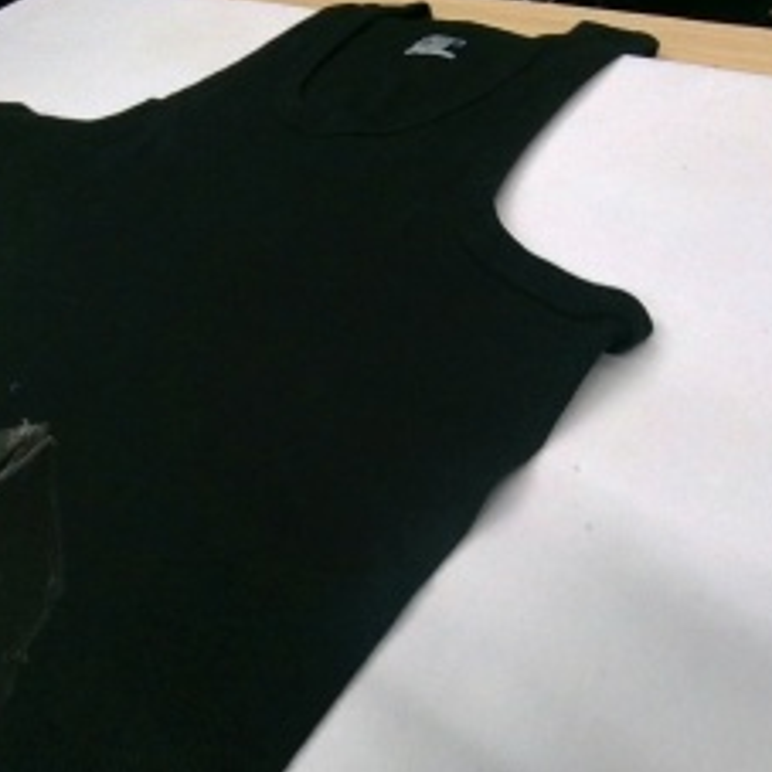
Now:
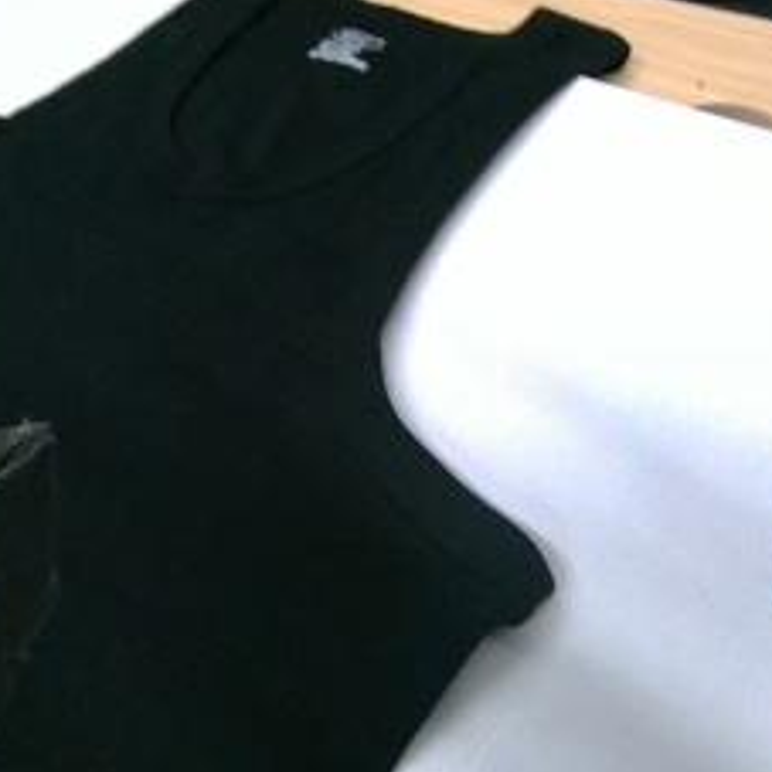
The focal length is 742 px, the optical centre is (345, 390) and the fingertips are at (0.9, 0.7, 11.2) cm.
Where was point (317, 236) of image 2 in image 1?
[432, 151]
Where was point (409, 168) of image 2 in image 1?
[498, 110]
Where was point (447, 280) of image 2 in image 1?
[541, 171]
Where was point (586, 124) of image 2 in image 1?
[634, 80]
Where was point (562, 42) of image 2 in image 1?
[605, 39]
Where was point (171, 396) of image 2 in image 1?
[326, 249]
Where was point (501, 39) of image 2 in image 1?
[557, 37]
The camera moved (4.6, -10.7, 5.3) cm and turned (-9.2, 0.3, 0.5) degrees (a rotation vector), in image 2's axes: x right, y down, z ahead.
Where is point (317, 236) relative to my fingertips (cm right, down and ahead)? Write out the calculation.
Match in image 1: (432, 151)
Lens distortion: small
Without the rotation = (432, 151) rotated by (9.2, -0.3, -0.5) degrees = (431, 10)
Disparity in y = 10 - 236 = -226 px
Pixels from centre = 10 - 390 = -380 px
Depth = (focal length × move down - pixels from centre × move ahead) / disparity = (742 × (-10.7) - (-380) × 5.3) / (-226) = (-7939.4 - (-2014)) / (-226) = -5925.4 / (-226) = 26.2 cm
Right of the camera = (x - centre x) × depth / focal length = (317 - 345) × 26.2 / 742 = -1.0 cm
Down from the camera = (y - centre y) × depth / focal length = (236 - 390) × 26.2 / 742 = -5.4 cm
From the fingertips = (right, down, depth) - fingertips = (-1.0, -5.4, 26.2) - (0.9, 0.7, 11.2) = (-1.9, -6.1, 15.0) cm
If I closed now, would that point be between the fingertips? no
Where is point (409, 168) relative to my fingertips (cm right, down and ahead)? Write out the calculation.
Match in image 1: (498, 110)
Lens distortion: small
Without the rotation = (498, 110) rotated by (9.2, -0.3, -0.5) degrees = (503, -37)
Disparity in y = -37 - 168 = -205 px
Pixels from centre = -37 - 390 = -427 px
Depth = (focal length × move down - pixels from centre × move ahead) / disparity = (742 × (-10.7) - (-427) × 5.3) / (-205) = (-7939.4 - (-2263.1)) / (-205) = -5676.3 / (-205) = 27.7 cm
Right of the camera = (x - centre x) × depth / focal length = (409 - 345) × 27.7 / 742 = 2.4 cm
Down from the camera = (y - centre y) × depth / focal length = (168 - 390) × 27.7 / 742 = -8.3 cm
From the fingertips = (right, down, depth) - fingertips = (2.4, -8.3, 27.7) - (0.9, 0.7, 11.2) = (1.5, -9.0, 16.5) cm
If I closed now, would that point be between the fingertips? no
